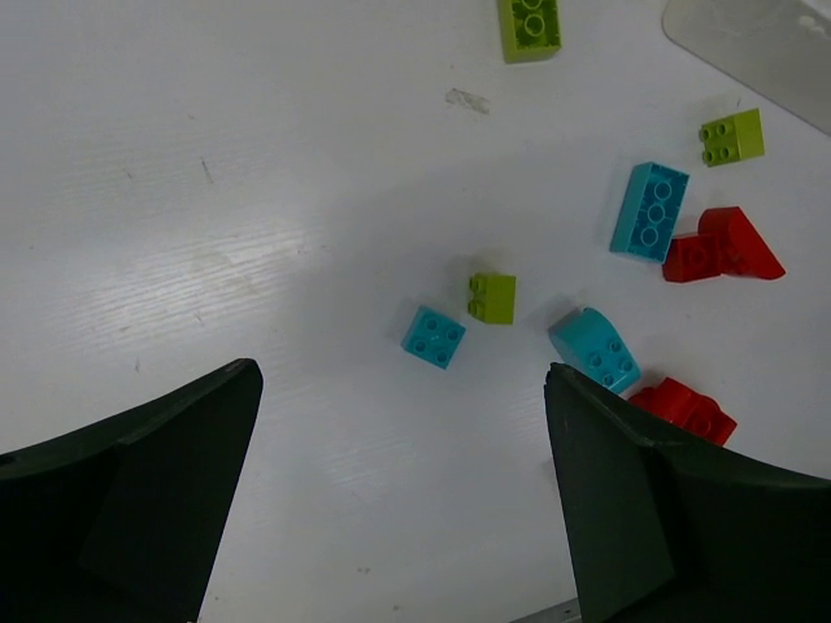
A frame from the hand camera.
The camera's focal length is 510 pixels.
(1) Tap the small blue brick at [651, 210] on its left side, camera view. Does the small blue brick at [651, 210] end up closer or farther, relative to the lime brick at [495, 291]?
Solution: Farther
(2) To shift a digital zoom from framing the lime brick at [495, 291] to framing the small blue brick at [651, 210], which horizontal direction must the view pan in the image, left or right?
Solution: Right
